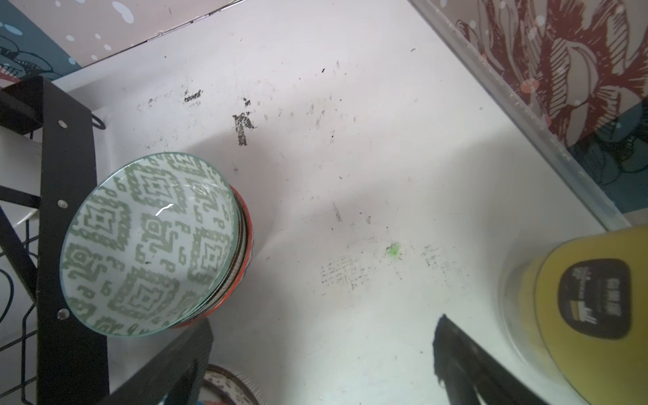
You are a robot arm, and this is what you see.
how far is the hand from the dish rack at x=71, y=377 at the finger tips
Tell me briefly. About 20.3 cm from the dish rack.
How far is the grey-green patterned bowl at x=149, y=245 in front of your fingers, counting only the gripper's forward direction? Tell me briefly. 9.7 cm ahead.
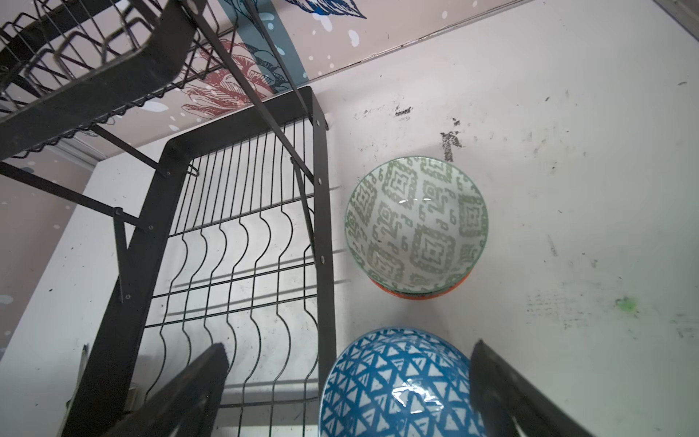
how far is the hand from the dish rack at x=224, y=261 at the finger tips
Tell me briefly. About 32.4 cm from the dish rack.
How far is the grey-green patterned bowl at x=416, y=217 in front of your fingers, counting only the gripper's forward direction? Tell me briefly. 16.6 cm ahead.
